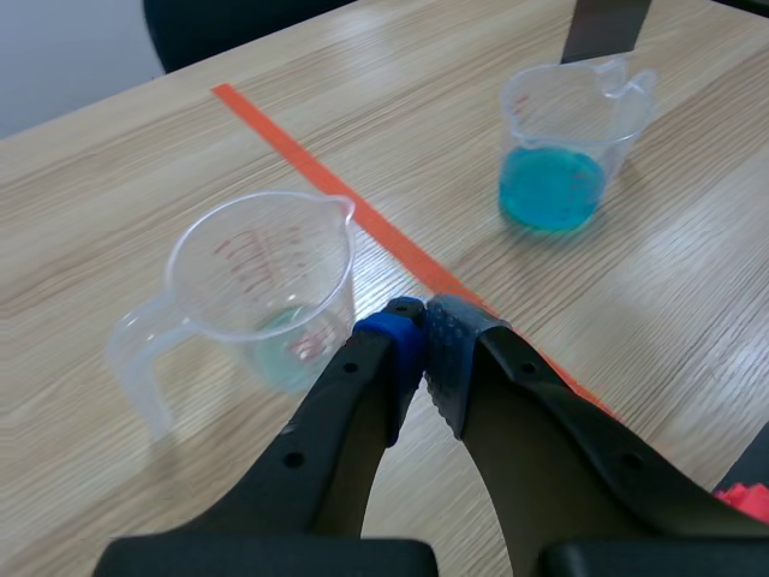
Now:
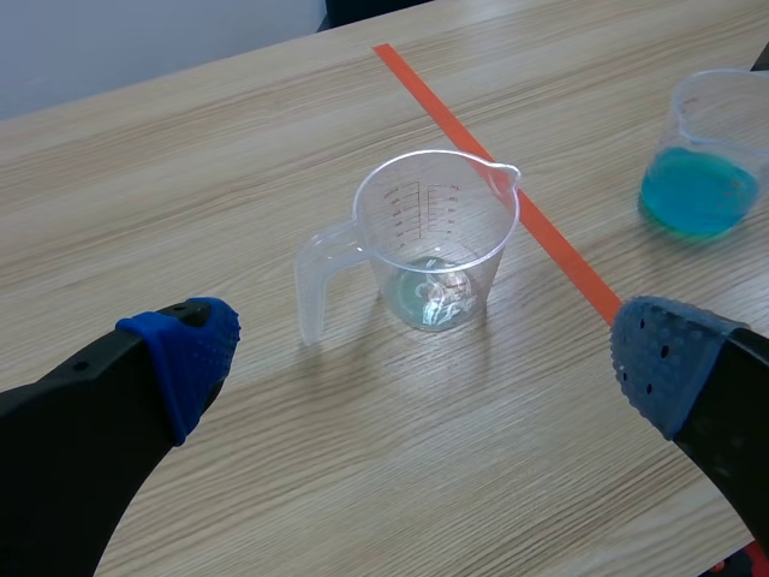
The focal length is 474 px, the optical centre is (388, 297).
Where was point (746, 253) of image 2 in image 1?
[609, 239]
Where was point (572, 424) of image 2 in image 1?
[467, 463]
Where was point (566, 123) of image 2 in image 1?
[418, 137]
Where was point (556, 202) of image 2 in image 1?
[419, 221]
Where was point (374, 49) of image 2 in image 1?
[212, 91]
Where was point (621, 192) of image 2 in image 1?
[482, 199]
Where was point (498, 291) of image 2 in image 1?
hidden
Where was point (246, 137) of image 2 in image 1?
[73, 207]
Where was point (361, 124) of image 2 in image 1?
[203, 172]
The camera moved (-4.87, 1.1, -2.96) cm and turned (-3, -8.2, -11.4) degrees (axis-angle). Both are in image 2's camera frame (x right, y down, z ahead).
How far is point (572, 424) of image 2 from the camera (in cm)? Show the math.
Same point in image 1: (467, 463)
Lens distortion: small
Corrected for the turn = (467, 463) rotated by (3, 8.2, 11.4) degrees = (503, 459)
Parallax in x = 503 − 572 = -69 px
Pixels from centre = 503 − 388 = 115 px
Depth = (focal length × move right − pixels from centre × move ahead) ÷ parallax = (474 × (-4.87) − 115 × (-2.96)) ÷ (-69) = (-2308.38 − (-340.4)) ÷ (-69) = -1967.98 ÷ (-69) = 28.5 cm
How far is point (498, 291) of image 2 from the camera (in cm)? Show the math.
Same point in image 1: hidden, so can't triangulate
Depth by eye ≈ 33.6 cm
